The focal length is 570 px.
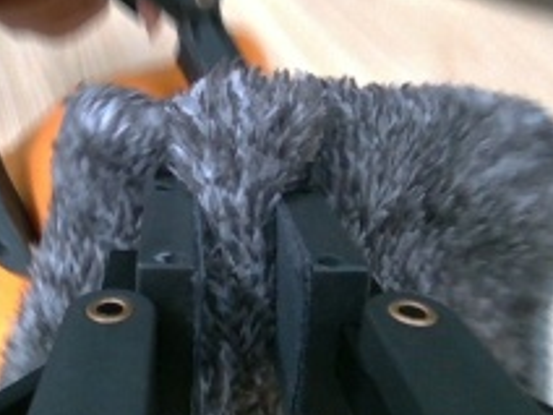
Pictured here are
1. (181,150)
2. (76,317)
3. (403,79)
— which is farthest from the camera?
(403,79)

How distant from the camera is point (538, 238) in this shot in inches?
4.02

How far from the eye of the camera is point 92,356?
2.25 inches

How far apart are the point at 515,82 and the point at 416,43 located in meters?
0.048

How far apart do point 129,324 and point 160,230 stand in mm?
17

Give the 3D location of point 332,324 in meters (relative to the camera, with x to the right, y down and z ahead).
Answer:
(0.007, 0.015, 0.075)

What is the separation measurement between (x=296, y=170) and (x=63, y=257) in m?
0.039

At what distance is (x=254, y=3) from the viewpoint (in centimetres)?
31.9

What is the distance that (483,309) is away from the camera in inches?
3.94

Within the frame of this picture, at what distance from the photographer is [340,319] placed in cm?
7.5

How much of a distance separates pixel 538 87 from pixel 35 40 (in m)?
0.267

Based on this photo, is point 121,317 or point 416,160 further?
point 416,160

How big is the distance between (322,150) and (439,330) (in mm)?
36

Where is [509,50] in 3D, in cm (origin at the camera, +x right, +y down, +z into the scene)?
(10.5, -7.3, 28.1)

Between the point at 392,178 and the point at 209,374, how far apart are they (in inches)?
1.72

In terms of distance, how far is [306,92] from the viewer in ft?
0.294

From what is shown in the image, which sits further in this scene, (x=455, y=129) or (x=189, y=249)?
(x=455, y=129)

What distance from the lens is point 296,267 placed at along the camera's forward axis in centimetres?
7.7

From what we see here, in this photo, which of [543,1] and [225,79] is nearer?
[225,79]

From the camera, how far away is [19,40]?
0.321 meters

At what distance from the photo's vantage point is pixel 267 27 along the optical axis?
1.008ft

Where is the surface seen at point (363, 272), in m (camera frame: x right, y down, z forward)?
(0.010, 0.008, 0.074)

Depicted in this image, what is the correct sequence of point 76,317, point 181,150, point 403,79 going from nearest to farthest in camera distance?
1. point 76,317
2. point 181,150
3. point 403,79
